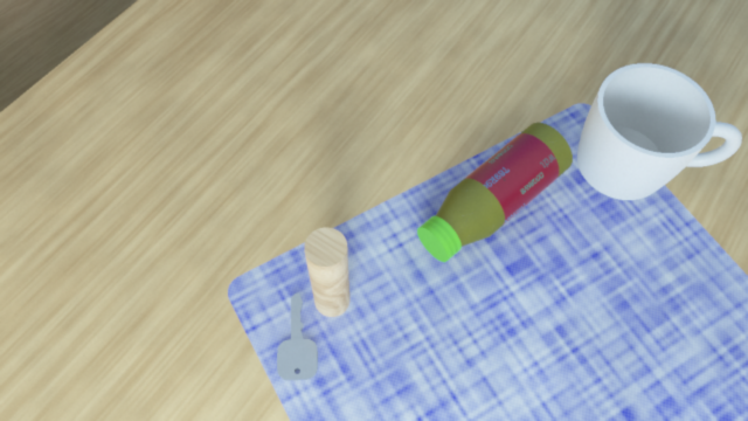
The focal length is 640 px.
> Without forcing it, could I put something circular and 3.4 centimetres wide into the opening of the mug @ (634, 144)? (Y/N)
Y
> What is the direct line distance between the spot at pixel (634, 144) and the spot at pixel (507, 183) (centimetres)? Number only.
13.2
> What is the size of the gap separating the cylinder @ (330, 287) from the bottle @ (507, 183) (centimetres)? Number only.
6.0
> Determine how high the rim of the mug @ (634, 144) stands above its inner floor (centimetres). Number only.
6.4
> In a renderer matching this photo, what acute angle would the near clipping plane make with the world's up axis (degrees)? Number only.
62
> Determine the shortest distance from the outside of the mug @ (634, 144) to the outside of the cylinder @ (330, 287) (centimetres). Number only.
19.6
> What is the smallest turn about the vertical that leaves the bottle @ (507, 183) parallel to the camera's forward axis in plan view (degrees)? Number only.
47
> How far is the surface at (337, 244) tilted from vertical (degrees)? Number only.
90
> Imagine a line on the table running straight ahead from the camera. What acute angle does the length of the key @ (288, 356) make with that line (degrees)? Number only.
5
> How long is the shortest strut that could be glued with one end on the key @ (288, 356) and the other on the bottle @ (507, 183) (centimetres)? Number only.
9.1
